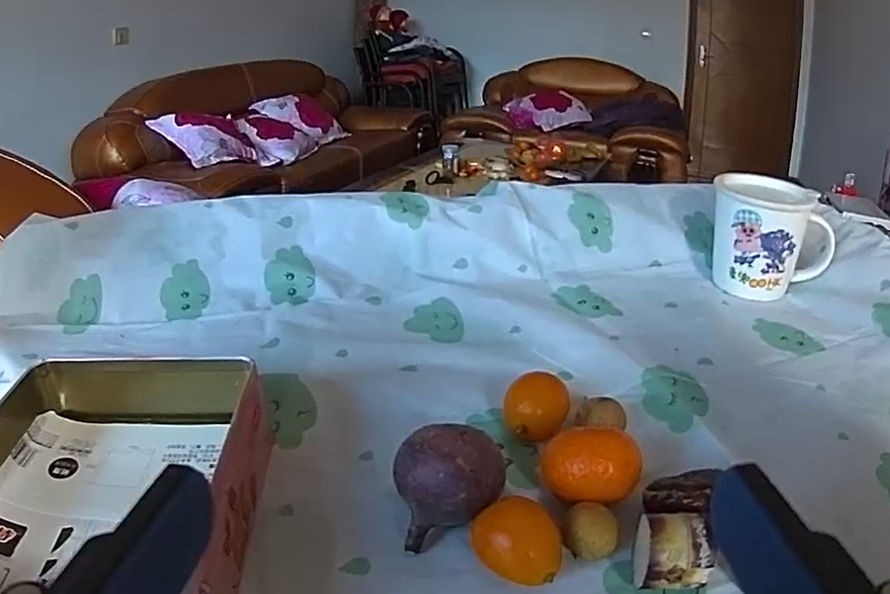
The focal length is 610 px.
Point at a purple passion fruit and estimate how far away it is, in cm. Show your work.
Position in the image: (448, 477)
Edges: (398, 493), (506, 474)
Size in pixels = √((506 - 398)² + (493 - 474)²) = 110 px
Physical size ≈ 4.7 cm
Depth = focal length · physical size / size in pixels = 610 · 4.7 / 110 = 26.1 cm
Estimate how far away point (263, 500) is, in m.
0.28
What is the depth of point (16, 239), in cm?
44.5
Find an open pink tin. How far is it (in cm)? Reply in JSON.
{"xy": [103, 512], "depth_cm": 25.4}
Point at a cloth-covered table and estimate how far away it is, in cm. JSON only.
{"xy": [478, 314], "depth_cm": 46.6}
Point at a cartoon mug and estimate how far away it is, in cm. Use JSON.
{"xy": [765, 235], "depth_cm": 47.1}
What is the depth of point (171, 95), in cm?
263.1
